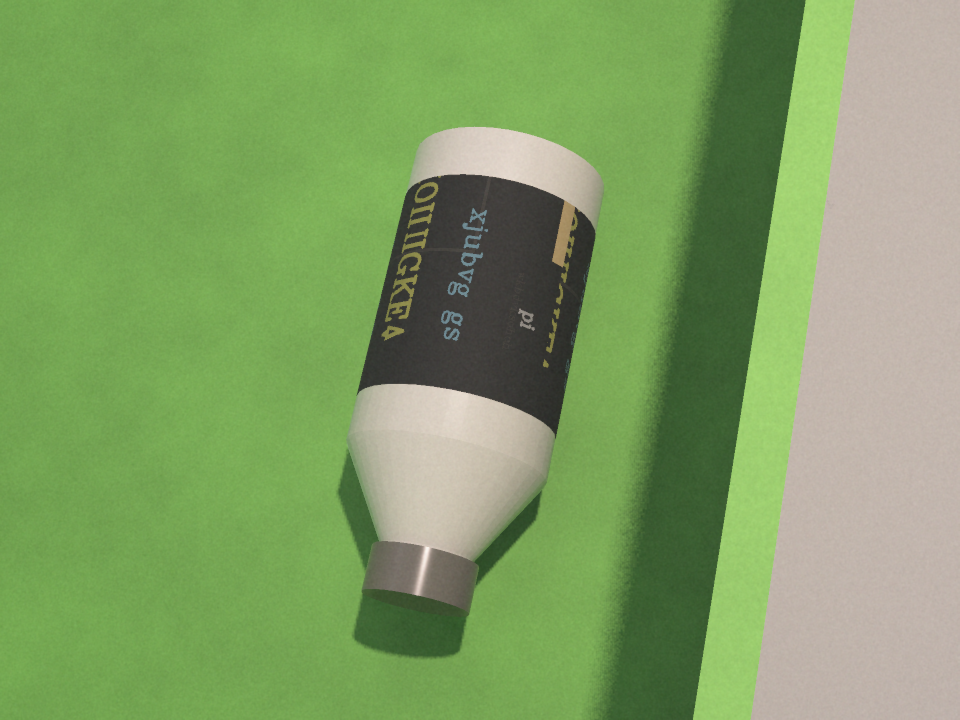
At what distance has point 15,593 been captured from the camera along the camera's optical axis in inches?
17.24

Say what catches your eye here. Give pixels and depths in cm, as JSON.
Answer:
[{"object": "bottle", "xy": [469, 356], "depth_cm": 38.2}]

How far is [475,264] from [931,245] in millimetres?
146

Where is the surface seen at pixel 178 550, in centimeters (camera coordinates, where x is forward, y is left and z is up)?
(43.5, 9.1, -5.7)

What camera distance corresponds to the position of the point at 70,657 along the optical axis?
1.407 feet

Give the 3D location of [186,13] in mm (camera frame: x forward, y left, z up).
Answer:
(501, 102, 120)

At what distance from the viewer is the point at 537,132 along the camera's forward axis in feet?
1.529

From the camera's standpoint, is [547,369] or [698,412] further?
[698,412]

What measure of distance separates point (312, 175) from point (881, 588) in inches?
8.64

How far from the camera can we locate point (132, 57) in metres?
0.498

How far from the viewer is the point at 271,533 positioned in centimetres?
43.3

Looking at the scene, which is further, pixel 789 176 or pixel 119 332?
pixel 119 332

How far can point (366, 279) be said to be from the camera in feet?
1.499

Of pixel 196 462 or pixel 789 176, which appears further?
pixel 196 462

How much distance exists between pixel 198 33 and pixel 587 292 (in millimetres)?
168

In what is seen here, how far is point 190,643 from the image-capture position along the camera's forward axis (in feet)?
1.394

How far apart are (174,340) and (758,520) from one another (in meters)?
0.297

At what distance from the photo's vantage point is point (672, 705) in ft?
1.312
